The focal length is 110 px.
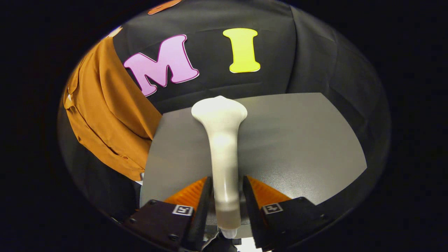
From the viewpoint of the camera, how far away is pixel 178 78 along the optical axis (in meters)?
0.498

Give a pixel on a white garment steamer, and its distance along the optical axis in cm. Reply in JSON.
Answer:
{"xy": [221, 147], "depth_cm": 17.2}

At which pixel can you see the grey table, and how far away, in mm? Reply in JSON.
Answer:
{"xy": [297, 147], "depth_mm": 177}

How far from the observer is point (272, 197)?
0.083m

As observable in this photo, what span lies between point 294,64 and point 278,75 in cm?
15.0

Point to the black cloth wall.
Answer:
[314,63]

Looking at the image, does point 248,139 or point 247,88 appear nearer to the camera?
point 248,139

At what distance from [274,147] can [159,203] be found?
7.43 inches

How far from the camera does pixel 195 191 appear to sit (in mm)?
102

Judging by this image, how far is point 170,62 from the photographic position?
412 mm

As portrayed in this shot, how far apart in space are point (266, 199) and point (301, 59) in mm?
759

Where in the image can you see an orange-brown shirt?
(104,112)

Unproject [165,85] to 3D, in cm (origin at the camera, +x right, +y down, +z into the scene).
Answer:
(-33.3, -28.0, 51.0)

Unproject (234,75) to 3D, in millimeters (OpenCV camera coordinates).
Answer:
(41, -336, 550)

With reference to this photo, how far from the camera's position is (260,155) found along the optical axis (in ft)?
0.602

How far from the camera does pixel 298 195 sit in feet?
0.403

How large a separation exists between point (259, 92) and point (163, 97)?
584mm

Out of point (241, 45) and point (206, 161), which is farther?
point (241, 45)

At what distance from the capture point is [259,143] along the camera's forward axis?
0.199 meters

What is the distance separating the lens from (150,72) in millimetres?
421

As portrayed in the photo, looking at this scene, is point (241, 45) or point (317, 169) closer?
point (317, 169)
